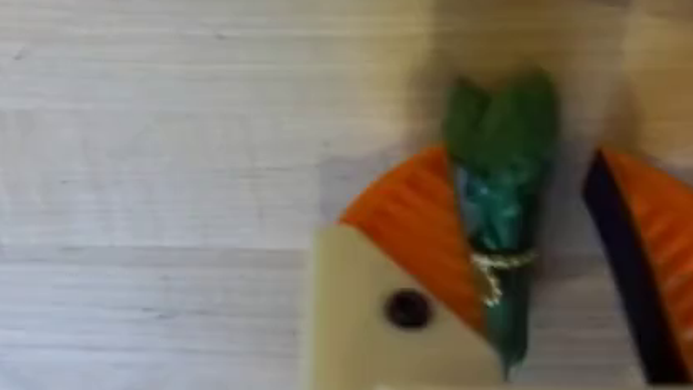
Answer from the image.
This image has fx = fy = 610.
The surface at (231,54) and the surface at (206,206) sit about 4.5 centimetres from each other.
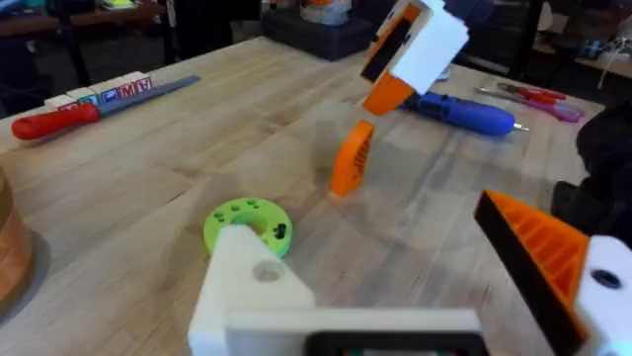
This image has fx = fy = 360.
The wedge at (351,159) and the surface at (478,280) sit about 18.4 centimetres from each other.
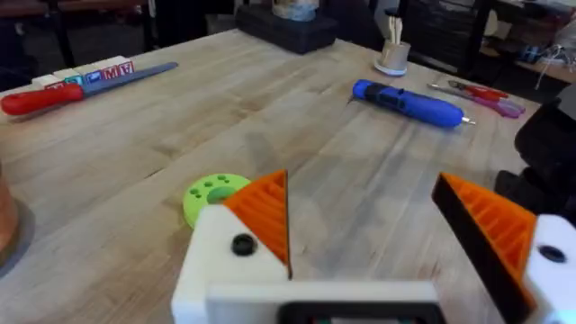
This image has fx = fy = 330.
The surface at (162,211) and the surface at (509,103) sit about 75.2 centimetres from each other.
